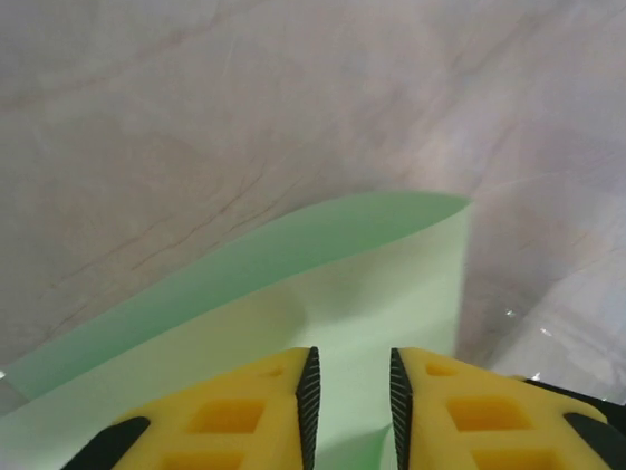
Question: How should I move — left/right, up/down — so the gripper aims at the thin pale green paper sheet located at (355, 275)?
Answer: right by 0.0 cm / up by 0.6 cm

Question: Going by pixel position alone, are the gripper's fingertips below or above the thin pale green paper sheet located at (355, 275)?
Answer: below

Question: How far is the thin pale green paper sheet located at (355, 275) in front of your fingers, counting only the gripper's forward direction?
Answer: 2.6 cm

